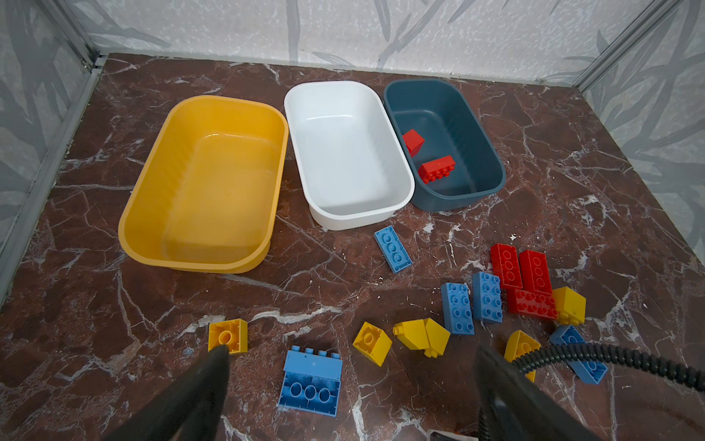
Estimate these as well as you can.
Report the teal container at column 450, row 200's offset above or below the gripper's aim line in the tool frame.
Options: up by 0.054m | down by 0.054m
down by 0.054m
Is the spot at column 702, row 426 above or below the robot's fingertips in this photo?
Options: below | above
below
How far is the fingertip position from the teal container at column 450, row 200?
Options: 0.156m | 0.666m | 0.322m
0.322m
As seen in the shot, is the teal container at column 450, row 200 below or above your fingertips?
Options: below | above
above
